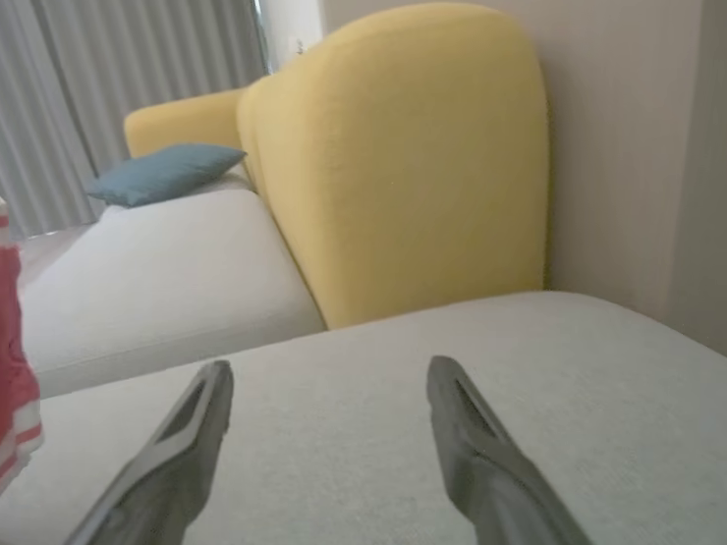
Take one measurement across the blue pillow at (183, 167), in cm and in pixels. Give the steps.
Physical span: about 53.8 cm
Edges: (98, 198), (237, 149)
Span in the image = sqrt((237 - 98)^2 + (198 - 149)^2) = 147 px
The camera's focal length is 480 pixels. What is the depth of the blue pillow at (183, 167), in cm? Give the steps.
Depth = focal length * physical span / span in the image = 480 * 53.8 / 147 = 175.7 cm
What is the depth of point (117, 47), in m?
3.217
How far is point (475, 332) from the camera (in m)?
0.470
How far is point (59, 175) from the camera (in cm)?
345.9
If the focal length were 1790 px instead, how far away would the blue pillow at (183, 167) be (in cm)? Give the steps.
Depth = focal length * physical span / span in the image = 1790 * 53.8 / 147 = 655.1 cm
